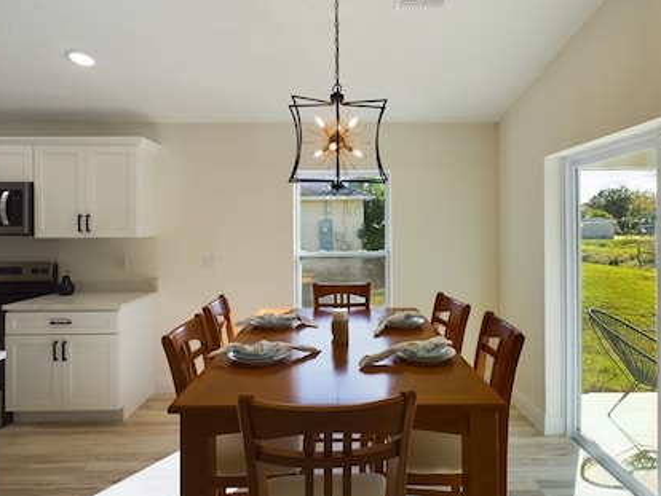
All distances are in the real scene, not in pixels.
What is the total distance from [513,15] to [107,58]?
2.52m

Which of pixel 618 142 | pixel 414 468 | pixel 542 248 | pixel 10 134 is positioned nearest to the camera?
pixel 414 468

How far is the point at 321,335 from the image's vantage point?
251 centimetres

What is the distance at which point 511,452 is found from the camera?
10.0 ft

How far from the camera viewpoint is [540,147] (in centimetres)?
318

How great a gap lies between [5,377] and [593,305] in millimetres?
4083

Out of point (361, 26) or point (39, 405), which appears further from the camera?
point (39, 405)

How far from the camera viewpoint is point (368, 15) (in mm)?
2544

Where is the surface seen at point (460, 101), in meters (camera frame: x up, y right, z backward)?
(1.16, 1.02, -3.57)

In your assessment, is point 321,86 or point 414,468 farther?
point 321,86

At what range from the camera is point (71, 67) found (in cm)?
312

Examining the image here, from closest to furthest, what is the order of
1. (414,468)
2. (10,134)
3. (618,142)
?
(414,468) → (618,142) → (10,134)

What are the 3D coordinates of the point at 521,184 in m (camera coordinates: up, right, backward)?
(0.50, 1.47, -3.54)

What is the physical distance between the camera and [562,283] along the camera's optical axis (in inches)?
127

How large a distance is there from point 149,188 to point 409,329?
8.34ft

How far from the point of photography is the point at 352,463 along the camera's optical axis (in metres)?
1.22

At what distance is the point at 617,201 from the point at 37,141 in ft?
13.4

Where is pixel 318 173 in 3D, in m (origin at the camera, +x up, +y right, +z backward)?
(0.67, -0.10, -4.08)

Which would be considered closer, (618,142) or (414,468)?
(414,468)

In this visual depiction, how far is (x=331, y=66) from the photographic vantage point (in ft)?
10.2

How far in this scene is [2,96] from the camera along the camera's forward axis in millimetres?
3512

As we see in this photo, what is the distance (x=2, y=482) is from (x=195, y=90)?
271 cm

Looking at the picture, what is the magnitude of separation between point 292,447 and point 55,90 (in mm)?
3039
